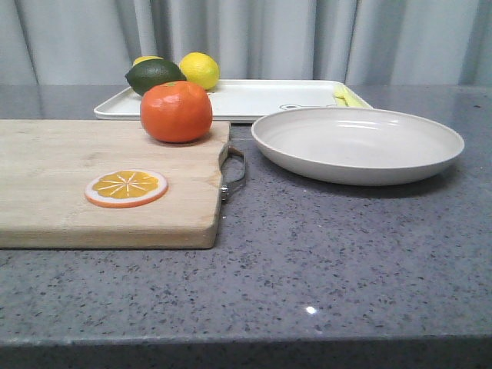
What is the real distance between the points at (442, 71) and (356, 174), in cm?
61.0
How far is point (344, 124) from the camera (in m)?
0.46
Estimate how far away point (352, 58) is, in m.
0.75
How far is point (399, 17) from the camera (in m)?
0.78
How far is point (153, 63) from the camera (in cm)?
57.9
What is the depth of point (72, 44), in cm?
73.5
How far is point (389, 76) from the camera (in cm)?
81.7
